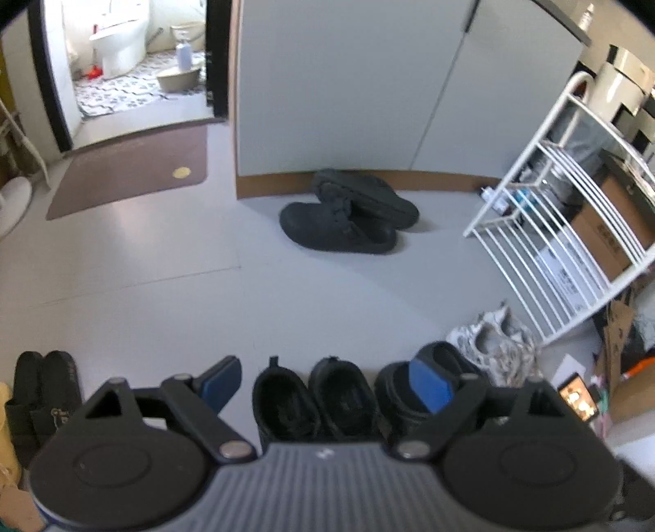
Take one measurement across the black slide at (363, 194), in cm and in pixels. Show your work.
True size ≈ 28.8 cm
Edge pixels: (313, 176), (419, 214)
Size in the image = sqrt((419 - 313)^2 + (214 - 176)^2) = 113 px
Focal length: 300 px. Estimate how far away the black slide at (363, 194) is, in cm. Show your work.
Depth = focal length * true size / size in the image = 300 * 28.8 / 113 = 76.5 cm
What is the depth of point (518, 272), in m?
0.79
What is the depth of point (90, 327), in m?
0.52
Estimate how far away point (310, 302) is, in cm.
64.5
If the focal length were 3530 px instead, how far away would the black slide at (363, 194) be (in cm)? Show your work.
Depth = focal length * true size / size in the image = 3530 * 28.8 / 113 = 899.7 cm
